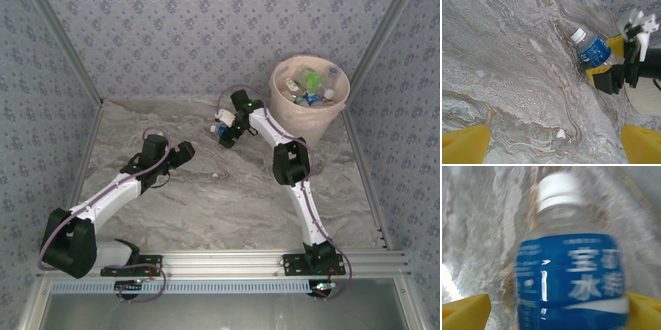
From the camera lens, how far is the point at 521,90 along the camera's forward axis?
9.04 inches

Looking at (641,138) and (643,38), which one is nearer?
(641,138)

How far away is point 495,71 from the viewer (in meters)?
0.210

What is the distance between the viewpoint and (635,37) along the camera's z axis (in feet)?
0.704

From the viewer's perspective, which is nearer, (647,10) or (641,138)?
(641,138)

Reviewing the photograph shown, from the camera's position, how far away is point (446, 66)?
6.88 inches

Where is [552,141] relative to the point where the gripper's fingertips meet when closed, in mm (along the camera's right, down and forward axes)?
(-2, 74, 153)

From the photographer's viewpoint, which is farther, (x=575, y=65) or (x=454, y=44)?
(x=575, y=65)

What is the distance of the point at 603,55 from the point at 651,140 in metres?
0.241

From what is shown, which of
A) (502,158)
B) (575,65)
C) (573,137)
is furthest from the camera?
(575,65)

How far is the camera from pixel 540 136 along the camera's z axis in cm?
23.4

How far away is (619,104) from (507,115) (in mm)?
329

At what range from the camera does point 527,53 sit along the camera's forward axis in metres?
0.248

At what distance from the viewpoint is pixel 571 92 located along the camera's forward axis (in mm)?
293

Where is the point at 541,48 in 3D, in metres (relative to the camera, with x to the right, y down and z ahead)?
(-0.023, -0.068, 0.269)

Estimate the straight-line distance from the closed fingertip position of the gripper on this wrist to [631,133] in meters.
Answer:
0.048

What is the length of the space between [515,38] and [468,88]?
0.116 meters

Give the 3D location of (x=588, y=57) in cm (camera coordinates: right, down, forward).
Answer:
(7.7, -5.4, 29.2)

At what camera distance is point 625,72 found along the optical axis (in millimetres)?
230

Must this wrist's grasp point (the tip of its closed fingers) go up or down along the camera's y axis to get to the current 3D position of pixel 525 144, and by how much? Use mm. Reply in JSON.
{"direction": "down", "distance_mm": 66}

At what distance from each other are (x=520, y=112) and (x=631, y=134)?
0.174 metres

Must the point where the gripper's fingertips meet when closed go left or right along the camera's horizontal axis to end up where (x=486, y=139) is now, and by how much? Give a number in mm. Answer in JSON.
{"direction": "left", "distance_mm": 47}

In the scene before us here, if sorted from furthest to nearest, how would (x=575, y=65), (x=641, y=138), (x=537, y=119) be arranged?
(x=575, y=65), (x=537, y=119), (x=641, y=138)

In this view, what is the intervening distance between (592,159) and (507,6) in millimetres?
357

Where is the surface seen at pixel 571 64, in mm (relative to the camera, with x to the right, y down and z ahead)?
(43, -42, 310)

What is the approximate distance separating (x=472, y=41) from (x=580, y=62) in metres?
0.229

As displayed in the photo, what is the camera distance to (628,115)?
41.4cm
